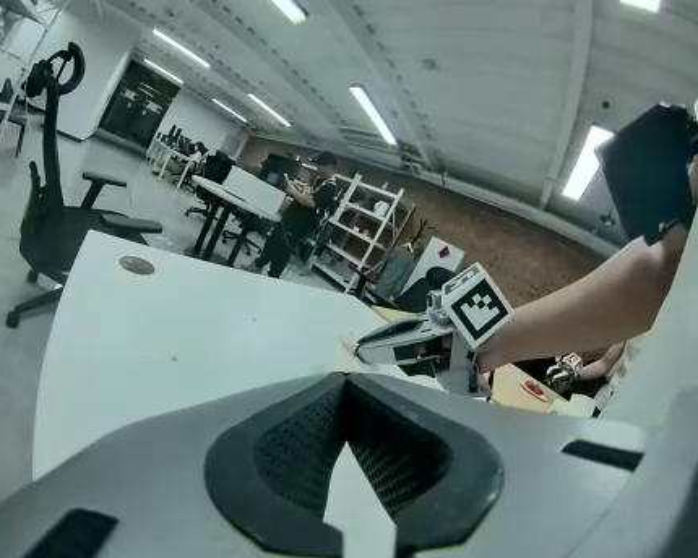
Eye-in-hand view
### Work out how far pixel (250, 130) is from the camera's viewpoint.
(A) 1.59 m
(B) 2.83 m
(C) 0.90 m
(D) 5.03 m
(D)

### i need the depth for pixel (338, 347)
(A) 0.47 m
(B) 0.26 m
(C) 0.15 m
(A)

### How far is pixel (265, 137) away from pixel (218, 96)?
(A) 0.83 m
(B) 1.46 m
(B)

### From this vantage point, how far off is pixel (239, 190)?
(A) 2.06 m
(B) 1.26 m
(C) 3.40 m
(A)

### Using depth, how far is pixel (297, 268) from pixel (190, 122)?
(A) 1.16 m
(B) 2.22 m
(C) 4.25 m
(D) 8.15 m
(C)

